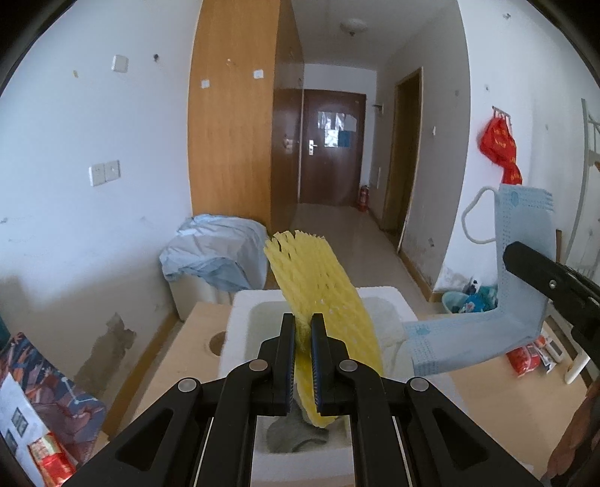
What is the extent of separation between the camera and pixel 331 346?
96mm

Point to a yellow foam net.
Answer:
(318, 296)

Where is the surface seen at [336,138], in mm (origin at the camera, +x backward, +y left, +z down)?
(-3356, -574, -2003)

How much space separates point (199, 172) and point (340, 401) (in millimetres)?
1615

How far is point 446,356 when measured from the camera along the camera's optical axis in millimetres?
99

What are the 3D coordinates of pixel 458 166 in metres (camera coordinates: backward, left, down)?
(-1.213, -1.073, -0.646)

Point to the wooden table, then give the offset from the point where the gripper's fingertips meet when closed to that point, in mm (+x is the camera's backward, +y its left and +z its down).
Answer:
(180, 359), offset (-188, 199, 128)

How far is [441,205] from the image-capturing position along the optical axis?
149.1cm

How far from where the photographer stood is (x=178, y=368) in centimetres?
30.3

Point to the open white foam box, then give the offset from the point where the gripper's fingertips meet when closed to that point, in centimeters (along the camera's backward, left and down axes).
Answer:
(240, 329), offset (-5.5, 5.1, 2.4)

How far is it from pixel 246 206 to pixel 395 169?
6.448 feet

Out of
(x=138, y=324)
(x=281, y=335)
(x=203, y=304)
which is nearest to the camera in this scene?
(x=281, y=335)

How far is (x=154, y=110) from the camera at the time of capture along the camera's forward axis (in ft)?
2.77

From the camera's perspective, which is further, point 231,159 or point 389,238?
point 389,238

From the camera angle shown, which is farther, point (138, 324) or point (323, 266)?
point (138, 324)

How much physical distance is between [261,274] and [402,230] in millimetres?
1624

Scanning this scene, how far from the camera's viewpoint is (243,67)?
40.27 inches

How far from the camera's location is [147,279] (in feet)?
3.45

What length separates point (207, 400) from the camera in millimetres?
64

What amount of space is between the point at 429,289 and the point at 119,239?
2044mm
